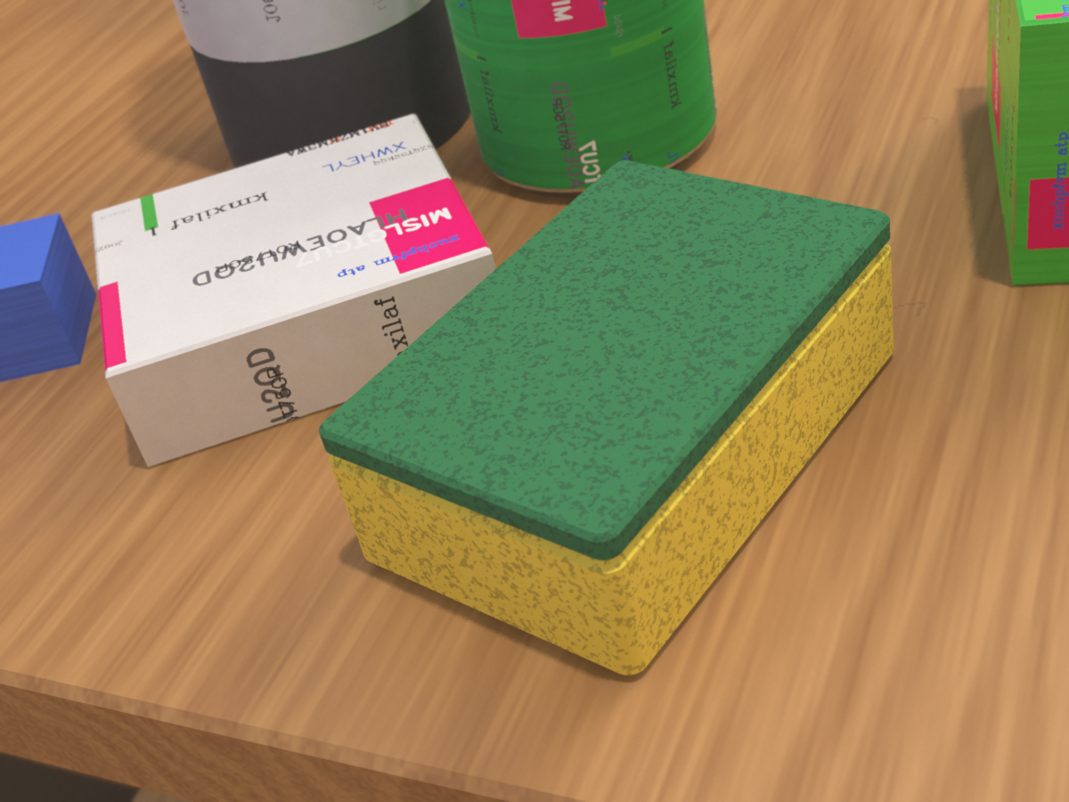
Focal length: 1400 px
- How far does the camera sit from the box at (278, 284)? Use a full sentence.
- The distance between the lens and the box at (278, 284) is 12.3 in.
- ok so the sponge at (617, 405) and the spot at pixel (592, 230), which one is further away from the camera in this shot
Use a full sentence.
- Depth comparison of the sponge at (617, 405) and the spot at pixel (592, 230): the farther is the spot at pixel (592, 230).
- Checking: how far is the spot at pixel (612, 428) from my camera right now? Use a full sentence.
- The z-distance from the camera to the spot at pixel (612, 428) is 9.4 in.
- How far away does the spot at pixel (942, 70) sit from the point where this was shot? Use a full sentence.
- The distance from the camera to the spot at pixel (942, 70) is 15.2 in.
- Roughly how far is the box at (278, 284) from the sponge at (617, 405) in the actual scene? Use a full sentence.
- The estimated distance from the sponge at (617, 405) to the box at (278, 284) is 4.0 in.
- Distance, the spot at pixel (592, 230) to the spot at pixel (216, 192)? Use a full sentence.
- The Euclidean distance from the spot at pixel (592, 230) to the spot at pixel (216, 192) measures 4.4 in.
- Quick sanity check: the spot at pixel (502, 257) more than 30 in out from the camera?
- no
